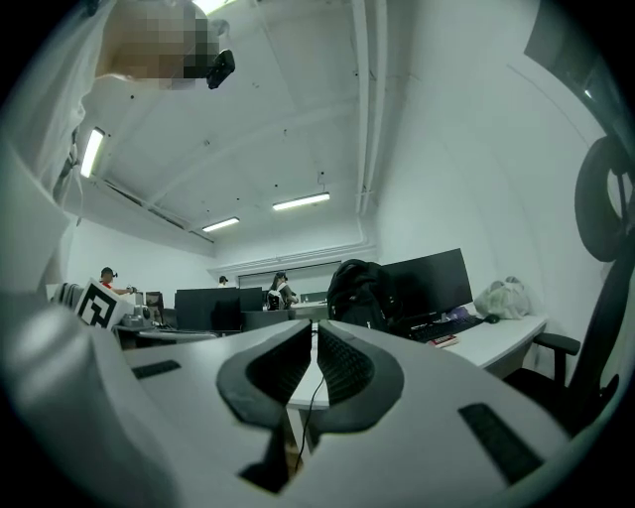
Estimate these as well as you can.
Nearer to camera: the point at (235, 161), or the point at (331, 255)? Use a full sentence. In the depth comparison of the point at (235, 161) and the point at (331, 255), the closer one is the point at (235, 161).
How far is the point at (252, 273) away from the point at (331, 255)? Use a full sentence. The direct distance between the point at (252, 273) and the point at (331, 255) works out to 2.47 m.
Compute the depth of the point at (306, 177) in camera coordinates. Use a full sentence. From the viewpoint of this photo, the point at (306, 177) is 2.85 m away.
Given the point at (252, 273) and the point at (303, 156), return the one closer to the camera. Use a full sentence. Of the point at (303, 156) and the point at (252, 273), the one nearer the lens is the point at (303, 156).
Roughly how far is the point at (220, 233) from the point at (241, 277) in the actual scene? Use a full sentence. The 3D distance between the point at (220, 233) and the point at (241, 277) comes to 1.59 m.
